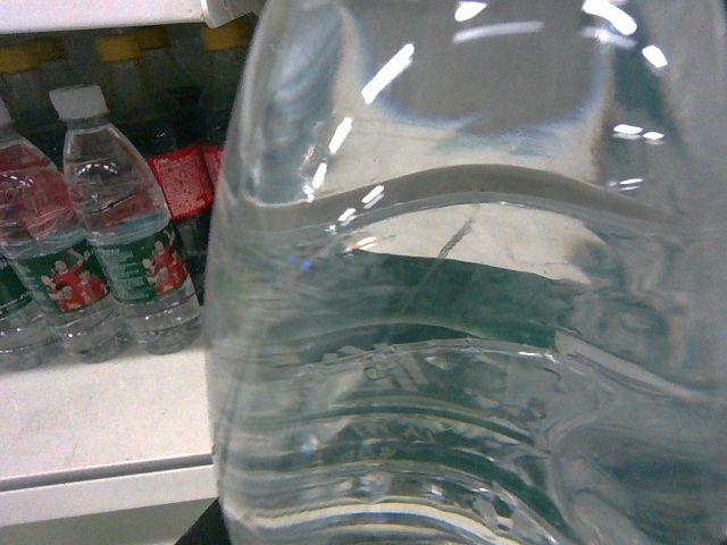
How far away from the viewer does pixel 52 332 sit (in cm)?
40.3

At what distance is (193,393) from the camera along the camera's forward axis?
0.383 meters

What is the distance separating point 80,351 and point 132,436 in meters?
0.100

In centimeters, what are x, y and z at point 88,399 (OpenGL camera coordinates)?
(-24.5, -10.1, -38.6)

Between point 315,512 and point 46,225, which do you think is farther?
point 46,225

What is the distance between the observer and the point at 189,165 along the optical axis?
15.68 inches

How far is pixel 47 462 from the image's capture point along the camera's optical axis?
1.103 ft

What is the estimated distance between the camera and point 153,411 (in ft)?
1.211

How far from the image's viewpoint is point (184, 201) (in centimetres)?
39.7

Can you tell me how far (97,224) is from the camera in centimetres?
33.7

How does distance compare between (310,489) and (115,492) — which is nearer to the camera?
(310,489)

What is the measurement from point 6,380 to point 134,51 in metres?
0.312

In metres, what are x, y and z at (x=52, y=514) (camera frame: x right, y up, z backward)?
(-0.228, -0.166, -0.319)

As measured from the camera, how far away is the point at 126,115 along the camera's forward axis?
0.376 meters

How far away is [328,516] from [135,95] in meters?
0.363

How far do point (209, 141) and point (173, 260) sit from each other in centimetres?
11.3

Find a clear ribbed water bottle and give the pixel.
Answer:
[476,341]

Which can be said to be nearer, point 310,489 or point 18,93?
point 310,489
